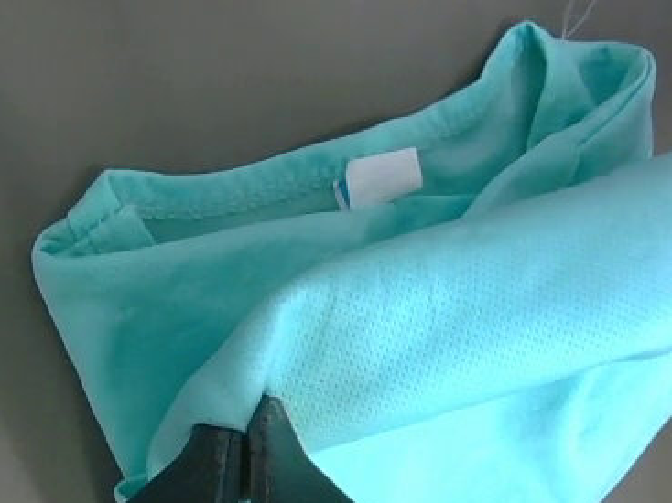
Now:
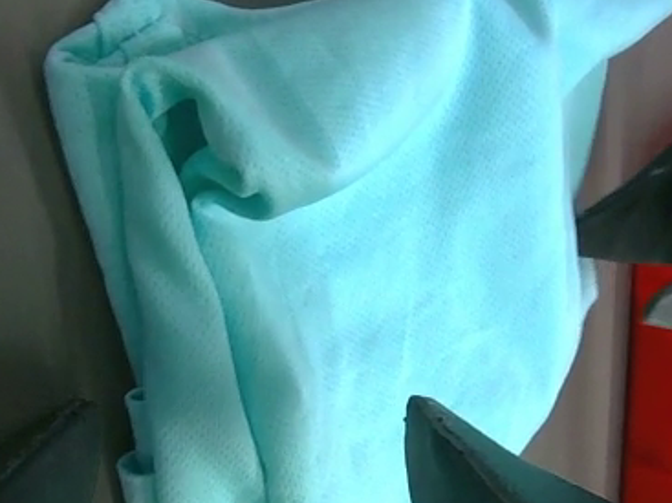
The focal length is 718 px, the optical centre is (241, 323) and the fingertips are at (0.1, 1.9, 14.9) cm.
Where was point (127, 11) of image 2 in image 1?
[90, 207]
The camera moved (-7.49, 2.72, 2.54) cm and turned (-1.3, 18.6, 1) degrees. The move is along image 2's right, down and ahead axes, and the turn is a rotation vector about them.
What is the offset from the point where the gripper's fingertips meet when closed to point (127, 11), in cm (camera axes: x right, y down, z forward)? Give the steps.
In image 1: (90, 207)
Lens distortion: small
Corrected for the turn = (90, 207) rotated by (1.3, -18.6, -1) degrees = (-185, 178)
Shift in x = -185 - 127 = -312 px
Pixels from centre = -185 - 241 = -426 px
Depth = (focal length * move right - pixels from centre * move ahead) / shift = (718 * (-7.49) - (-426) * 2.54) / (-312) = (-5377.82 - (-1082.04)) / (-312) = -4295.78 / (-312) = 13.8 cm
Right of the camera = (x - centre x) * depth / focal length = (127 - 241) * 13.8 / 718 = -2.2 cm
Down from the camera = (y - centre y) * depth / focal length = (11 - 323) * 13.8 / 718 = -6.0 cm
From the fingertips = (right, down, depth) - fingertips = (-2.2, -6.0, 13.8) - (0.1, 1.9, 14.9) = (-2.3, -7.9, -1.1) cm
If I closed now, would that point be between the fingertips? no
